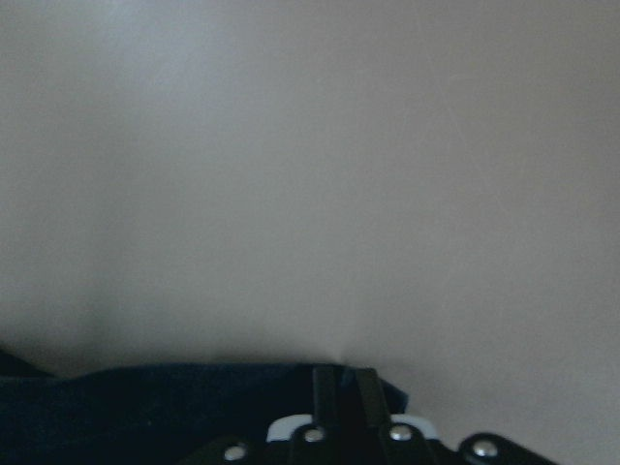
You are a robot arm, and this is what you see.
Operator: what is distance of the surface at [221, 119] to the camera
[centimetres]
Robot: 22.3 cm.
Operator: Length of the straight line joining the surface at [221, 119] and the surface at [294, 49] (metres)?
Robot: 0.054 m.
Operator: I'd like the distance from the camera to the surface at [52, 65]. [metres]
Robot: 0.258 m.
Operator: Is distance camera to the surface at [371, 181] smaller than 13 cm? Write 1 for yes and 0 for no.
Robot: 0
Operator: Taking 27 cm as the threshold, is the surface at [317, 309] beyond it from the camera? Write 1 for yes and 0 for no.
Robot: 0
